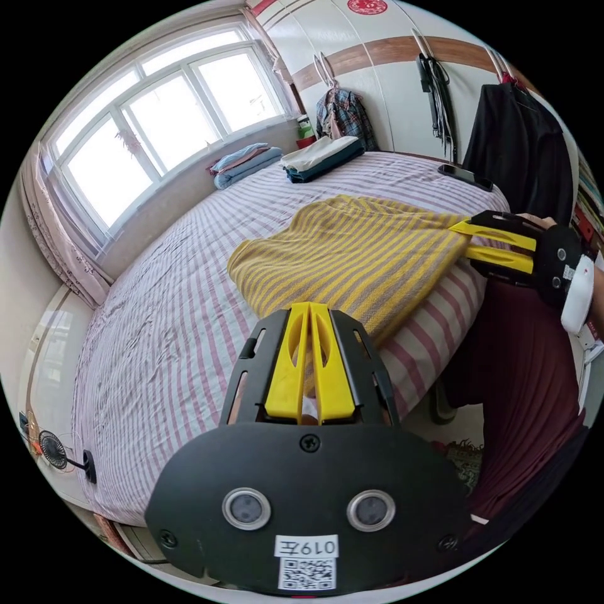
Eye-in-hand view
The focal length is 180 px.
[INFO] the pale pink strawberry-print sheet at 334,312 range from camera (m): Pale pink strawberry-print sheet not found.
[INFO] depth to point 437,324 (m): 0.204
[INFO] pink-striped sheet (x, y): 163,327
